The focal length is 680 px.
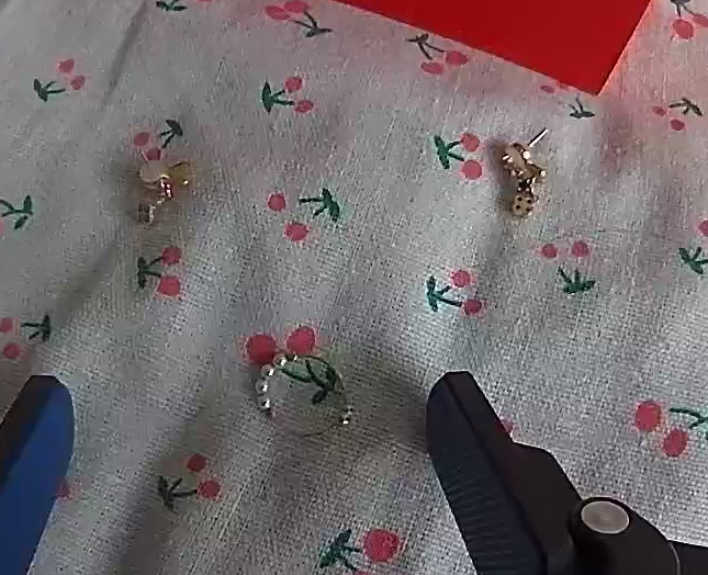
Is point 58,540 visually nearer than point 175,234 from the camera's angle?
Yes

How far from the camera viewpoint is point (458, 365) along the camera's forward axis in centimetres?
12.9

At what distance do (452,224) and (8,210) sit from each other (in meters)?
0.10

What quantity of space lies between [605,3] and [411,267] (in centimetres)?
6.8

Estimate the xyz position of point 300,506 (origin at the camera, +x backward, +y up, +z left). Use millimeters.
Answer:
(-118, -40, 9)

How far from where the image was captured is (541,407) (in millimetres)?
126

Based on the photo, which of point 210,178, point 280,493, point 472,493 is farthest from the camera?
point 210,178

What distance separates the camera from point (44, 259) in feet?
0.44

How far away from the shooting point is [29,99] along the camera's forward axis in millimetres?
145

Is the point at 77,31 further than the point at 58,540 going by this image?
Yes

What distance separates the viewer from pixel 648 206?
0.14 m

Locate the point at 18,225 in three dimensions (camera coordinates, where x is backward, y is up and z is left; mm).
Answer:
(-135, 13, 73)

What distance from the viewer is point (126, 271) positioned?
0.13 meters

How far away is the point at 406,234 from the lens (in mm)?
136

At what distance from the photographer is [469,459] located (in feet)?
0.33

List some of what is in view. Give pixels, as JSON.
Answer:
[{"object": "thin beaded ring", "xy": [305, 393]}]

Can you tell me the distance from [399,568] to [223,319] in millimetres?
58

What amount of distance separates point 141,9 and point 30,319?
0.274ft
